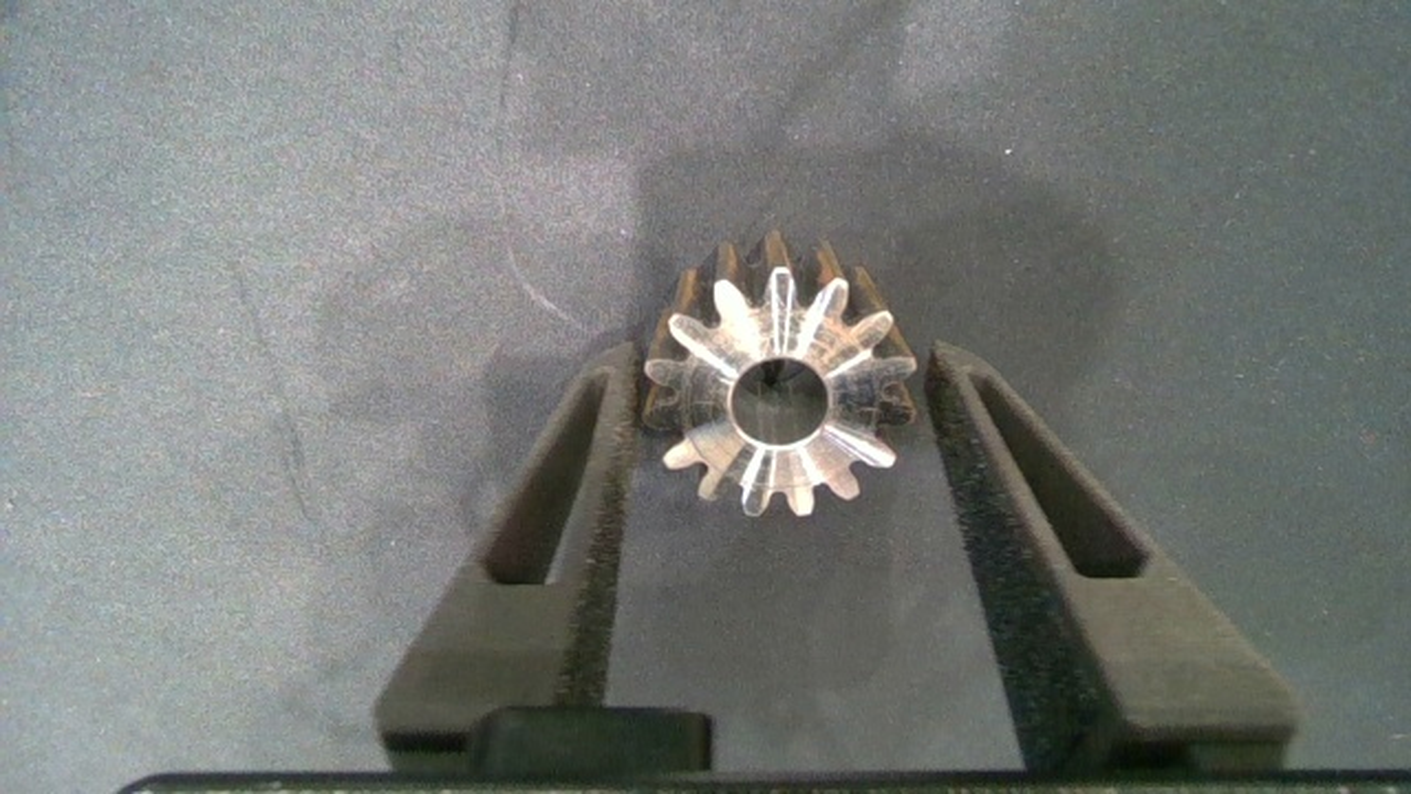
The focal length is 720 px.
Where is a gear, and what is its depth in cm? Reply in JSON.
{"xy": [781, 382], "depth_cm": 11.3}
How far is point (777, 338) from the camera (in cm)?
10.3
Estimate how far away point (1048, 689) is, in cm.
7.5
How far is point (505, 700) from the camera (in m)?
0.07
